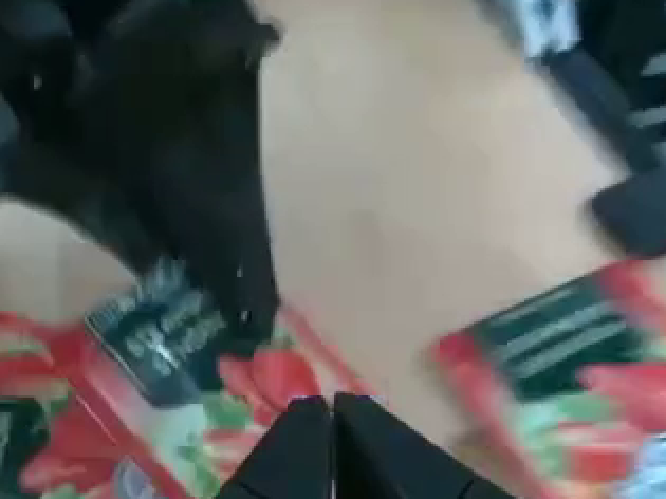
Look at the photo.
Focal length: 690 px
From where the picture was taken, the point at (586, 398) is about 18 cm away.
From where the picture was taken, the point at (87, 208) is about 16 cm away.
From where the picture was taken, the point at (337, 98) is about 27 cm away.
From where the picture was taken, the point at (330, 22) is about 30 cm away.
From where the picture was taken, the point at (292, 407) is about 10 cm away.
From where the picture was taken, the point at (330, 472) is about 8 cm away.
